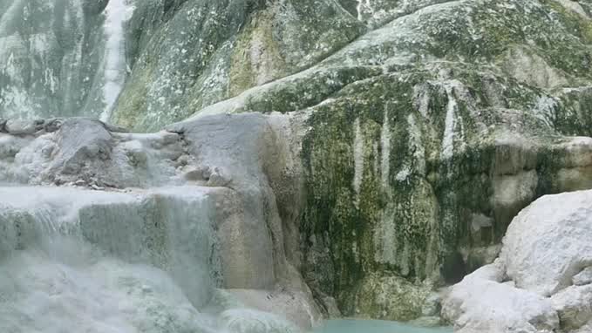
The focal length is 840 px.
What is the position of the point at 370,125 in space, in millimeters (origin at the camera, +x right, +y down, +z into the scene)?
(1120, -621, 12762)

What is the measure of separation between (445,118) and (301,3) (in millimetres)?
5419

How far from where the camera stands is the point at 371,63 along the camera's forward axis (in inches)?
604

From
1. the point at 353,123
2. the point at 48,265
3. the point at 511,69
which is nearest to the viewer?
the point at 48,265

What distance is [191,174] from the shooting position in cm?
1154

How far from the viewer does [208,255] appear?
10730 millimetres

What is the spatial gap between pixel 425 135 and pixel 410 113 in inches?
16.3

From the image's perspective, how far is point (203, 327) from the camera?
9217mm

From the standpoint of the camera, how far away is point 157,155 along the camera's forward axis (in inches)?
460

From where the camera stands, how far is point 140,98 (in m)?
16.4

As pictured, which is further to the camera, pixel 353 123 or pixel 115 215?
pixel 353 123

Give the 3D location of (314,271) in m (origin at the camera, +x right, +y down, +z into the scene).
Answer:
(0.27, 1.57, 12.54)

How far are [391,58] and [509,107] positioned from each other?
116 inches

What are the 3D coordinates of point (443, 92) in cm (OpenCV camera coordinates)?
(220, -110, 1280)

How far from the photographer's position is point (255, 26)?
1652 centimetres

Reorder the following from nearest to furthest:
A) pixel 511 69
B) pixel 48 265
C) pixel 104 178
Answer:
pixel 48 265 → pixel 104 178 → pixel 511 69

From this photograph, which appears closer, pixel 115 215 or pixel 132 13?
pixel 115 215

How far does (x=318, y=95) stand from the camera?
13.7 metres

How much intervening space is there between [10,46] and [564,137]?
11.7 m

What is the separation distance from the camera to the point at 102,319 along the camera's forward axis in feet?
27.6

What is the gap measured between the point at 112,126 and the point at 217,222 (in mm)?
2221

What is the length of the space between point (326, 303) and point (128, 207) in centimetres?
385

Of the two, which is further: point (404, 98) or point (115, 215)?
point (404, 98)
